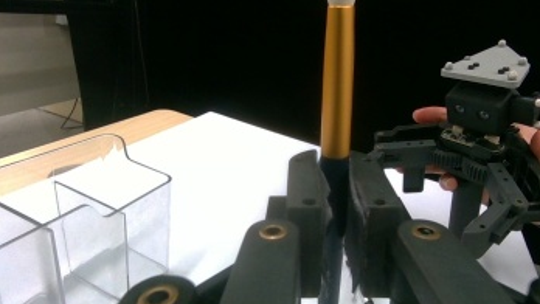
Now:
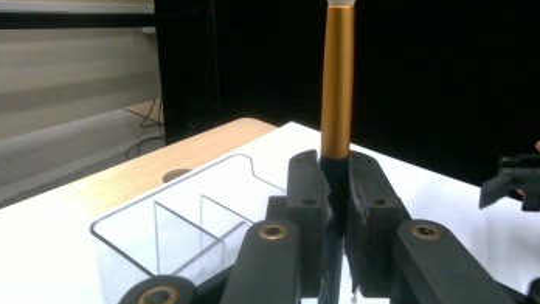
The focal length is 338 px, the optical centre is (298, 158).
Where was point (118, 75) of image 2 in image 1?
[28, 70]
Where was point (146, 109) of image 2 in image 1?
[67, 109]
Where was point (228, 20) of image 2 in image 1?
[153, 12]
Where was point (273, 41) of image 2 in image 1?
[202, 33]
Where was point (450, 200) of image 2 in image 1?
hidden
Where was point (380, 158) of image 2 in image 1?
[301, 145]
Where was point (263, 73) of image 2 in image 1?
[193, 67]
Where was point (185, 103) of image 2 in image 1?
[109, 100]
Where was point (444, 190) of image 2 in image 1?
hidden
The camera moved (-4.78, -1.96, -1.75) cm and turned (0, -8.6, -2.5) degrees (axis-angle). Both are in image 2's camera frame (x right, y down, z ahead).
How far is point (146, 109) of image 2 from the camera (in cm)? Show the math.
Match in image 1: (67, 109)
Lens distortion: small
Without the rotation = (67, 109) rotated by (0, 8.6, 2.5) degrees = (137, 105)
Disparity in x = 137 - 146 = -9 px, too small to triangulate
Estimated depth ≈ 203.0 cm
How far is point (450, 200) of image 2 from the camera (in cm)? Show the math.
Match in image 1: hidden, so can't triangulate
Estimated depth ≈ 46.1 cm
